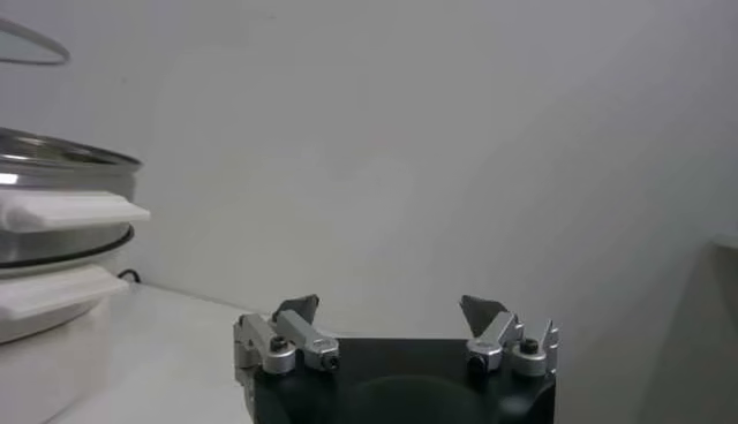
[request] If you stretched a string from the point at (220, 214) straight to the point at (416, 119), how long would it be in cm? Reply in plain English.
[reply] 34.2 cm or so.
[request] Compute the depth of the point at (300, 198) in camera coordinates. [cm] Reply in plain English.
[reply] The point at (300, 198) sits about 58.9 cm away.
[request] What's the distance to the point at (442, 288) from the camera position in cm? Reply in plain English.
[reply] Around 56.6 cm.
